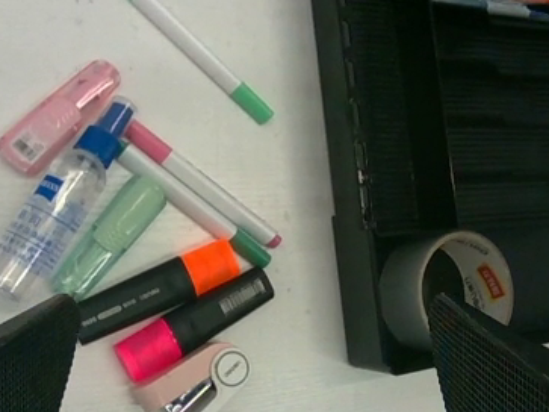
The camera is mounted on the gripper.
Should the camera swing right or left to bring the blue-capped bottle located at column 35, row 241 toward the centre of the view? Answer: left
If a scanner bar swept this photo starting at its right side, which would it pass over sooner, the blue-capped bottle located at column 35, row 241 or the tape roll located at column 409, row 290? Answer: the tape roll
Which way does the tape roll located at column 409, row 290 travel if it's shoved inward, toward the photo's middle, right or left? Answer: left
